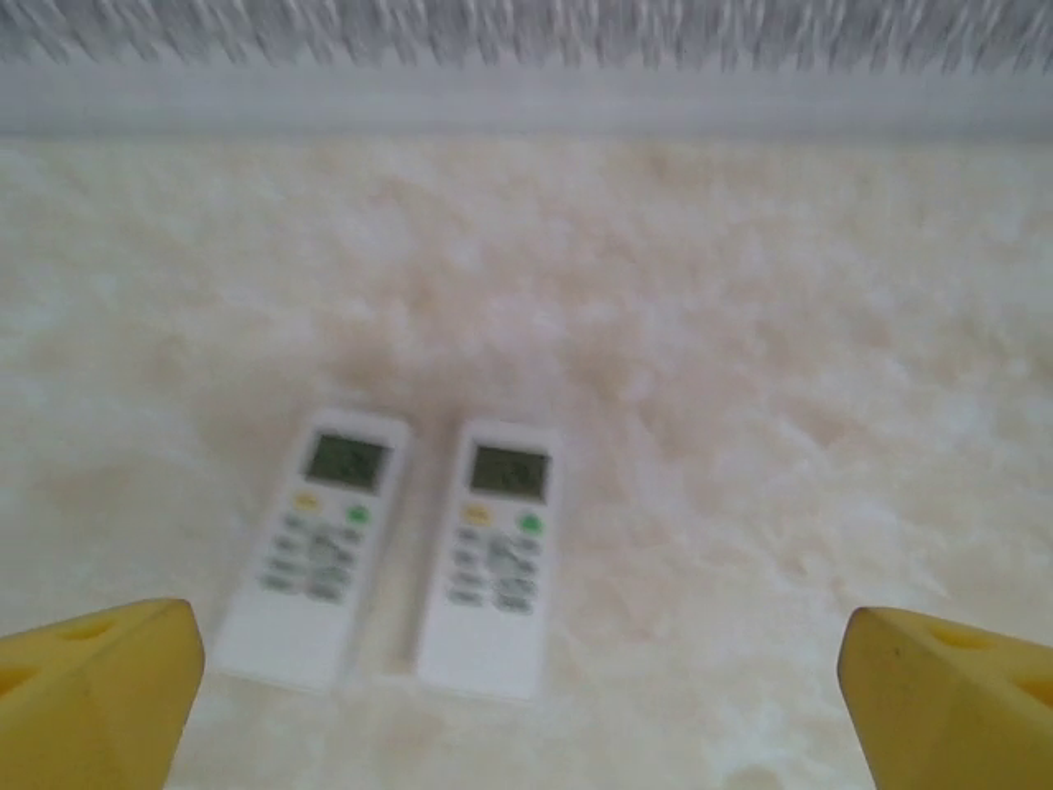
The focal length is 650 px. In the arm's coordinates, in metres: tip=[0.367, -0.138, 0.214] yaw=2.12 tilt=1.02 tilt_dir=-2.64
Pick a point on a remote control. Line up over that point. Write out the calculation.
Remote control: at (287, 629)
Where the gripper would land: (477, 746)
Error right in the picture: about -0.083 m
Error up in the picture: about 0.041 m
Picture right, in the arm's axes = (cos(yaw), sin(yaw)) = (cos(2.12), sin(2.12)) = (-0.522, 0.853)
Picture up, in the arm's axes = (-sin(yaw), cos(yaw)) = (-0.853, -0.522)
Move = error right * picture right + error up * picture up = -0.083 * (-0.522, 0.853) + 0.041 * (-0.853, -0.522) = (0.008, -0.092) m
New position = tip + move = (0.367, -0.138) + (0.008, -0.092) = (0.375, -0.230) m
Distance to move = sqrt(0.008^2 + (-0.092)^2) = 0.092 m
Already lined up (within 0.02 m)? 0.092 >= 0.02, so no
